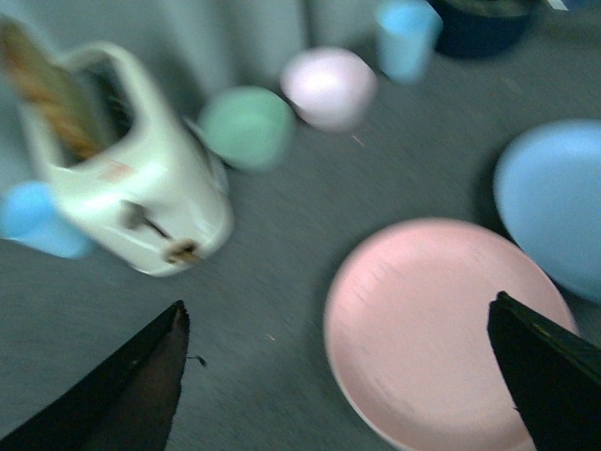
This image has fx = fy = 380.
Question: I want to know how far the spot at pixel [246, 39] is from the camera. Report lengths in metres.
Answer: Looks like 0.506m.

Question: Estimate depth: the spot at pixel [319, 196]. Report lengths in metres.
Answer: I'd say 0.475m.

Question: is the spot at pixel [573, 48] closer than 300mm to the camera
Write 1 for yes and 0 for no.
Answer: 0

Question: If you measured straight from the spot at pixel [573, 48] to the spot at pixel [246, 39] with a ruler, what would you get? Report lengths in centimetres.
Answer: Around 46.9cm, point to point.

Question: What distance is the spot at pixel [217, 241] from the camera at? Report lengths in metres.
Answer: The camera is 0.459m from the spot at pixel [217, 241].

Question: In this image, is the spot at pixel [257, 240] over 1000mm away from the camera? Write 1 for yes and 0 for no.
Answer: 0

